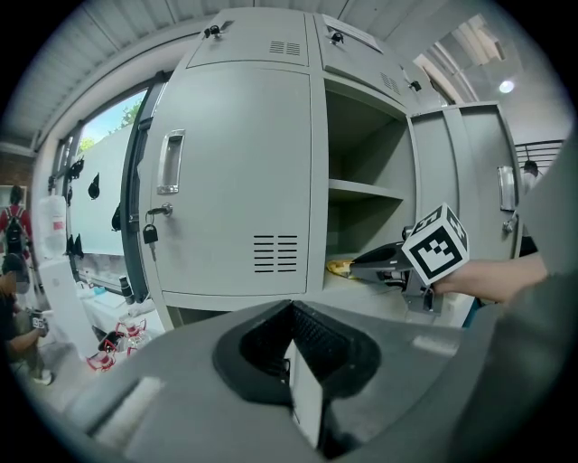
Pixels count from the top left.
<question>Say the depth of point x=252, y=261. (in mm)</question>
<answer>Depth: 199 mm.</answer>
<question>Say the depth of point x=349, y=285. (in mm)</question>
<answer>Depth: 251 mm.</answer>
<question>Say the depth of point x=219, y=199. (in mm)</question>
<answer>Depth: 180 mm.</answer>
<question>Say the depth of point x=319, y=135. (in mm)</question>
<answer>Depth: 193 mm.</answer>
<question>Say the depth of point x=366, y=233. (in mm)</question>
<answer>Depth: 466 mm.</answer>
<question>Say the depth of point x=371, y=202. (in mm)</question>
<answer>Depth: 432 mm.</answer>
